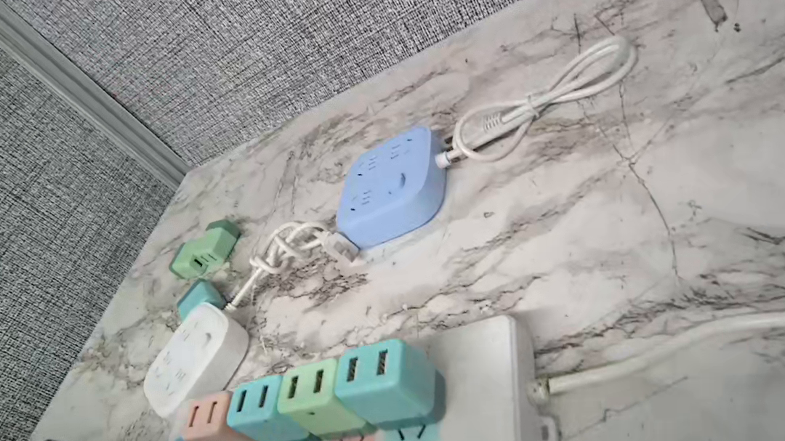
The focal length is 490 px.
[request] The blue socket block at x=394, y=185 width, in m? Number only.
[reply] 0.103
